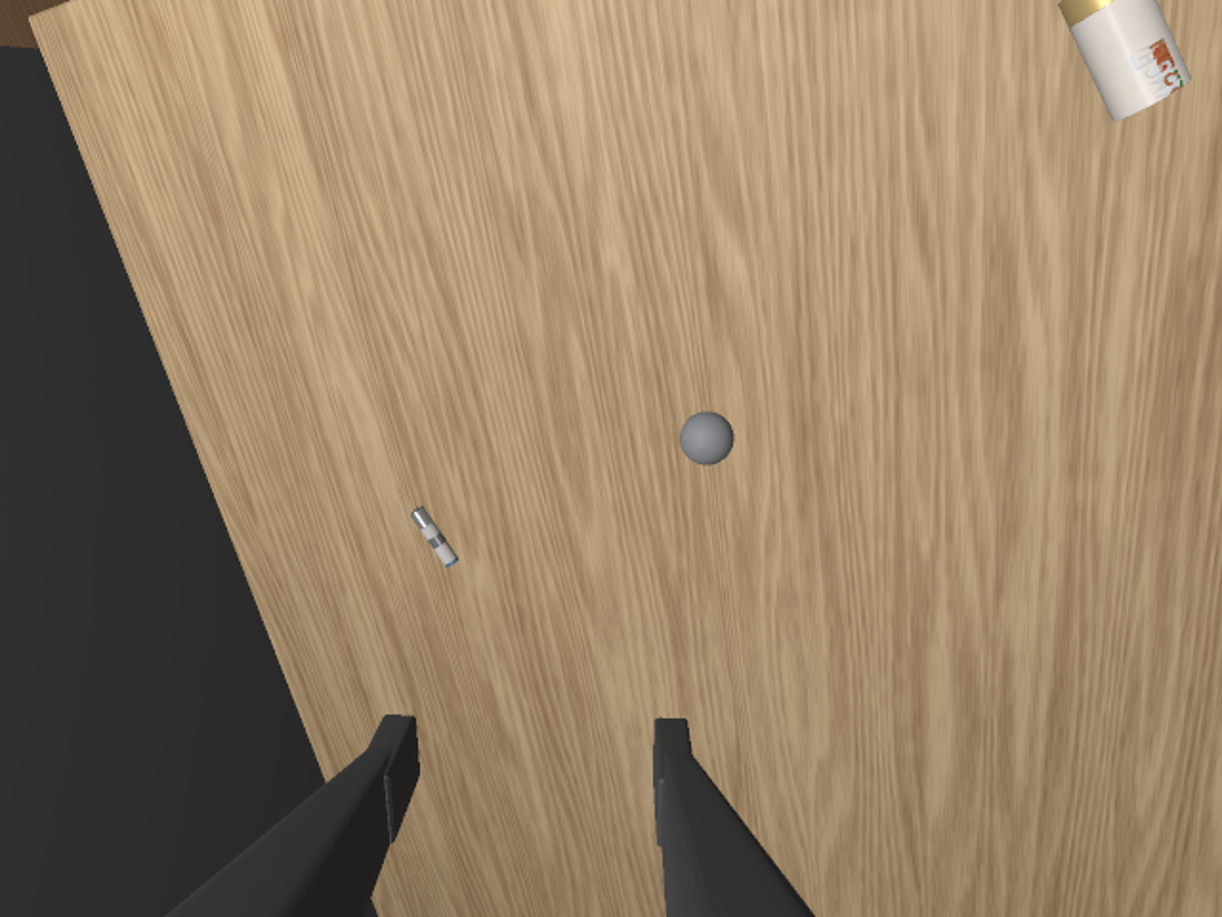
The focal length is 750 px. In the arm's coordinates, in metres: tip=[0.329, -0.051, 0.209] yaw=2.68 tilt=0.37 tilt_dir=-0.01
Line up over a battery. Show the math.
Battery: pixel (1127, 52)
Going straight down, the gripper lands at: (775, 339)
Error right in the picture ≈ 0.120 m
Error up in the picture ≈ 0.125 m
Picture right, in the arm's axes = (cos(yaw), sin(yaw)) = (cos(2.68), sin(2.68)) = (-0.895, 0.445)
Picture up, in the arm's axes = (-sin(yaw), cos(yaw)) = (-0.445, -0.895)
Move = error right × picture right + error up × picture up = 0.120 × (-0.895, 0.445) + 0.125 × (-0.445, -0.895) = (-0.163, -0.058) m
Goal = tip + move = (0.329, -0.051) + (-0.163, -0.058) = (0.166, -0.109) m
Length of the move = √((-0.163)² + (-0.058)²) = 0.173 m
Lined up before moving (within 0.02 m)? 0.173 ≥ 0.02, so no
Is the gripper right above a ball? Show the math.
Ball: pixel (707, 438)
Going straight down, the gripper lands at: (775, 339)
Error right in the picture ≈ -0.026 m
Error up in the picture ≈ -0.048 m
Picture right, in the arm's axes = (cos(yaw), sin(yaw)) = (cos(2.68), sin(2.68)) = (-0.895, 0.445)
Picture up, in the arm's axes = (-sin(yaw), cos(yaw)) = (-0.445, -0.895)
Move = error right × picture right + error up × picture up = -0.026 × (-0.895, 0.445) + (-0.048) × (-0.445, -0.895) = (0.045, 0.031) m
Goal = tip + move = (0.329, -0.051) + (0.045, 0.031) = (0.374, -0.020) m
Length of the move = √(0.045² + 0.031²) = 0.055 m
Lined up (within 0.02 m)? 0.055 ≥ 0.02, so no
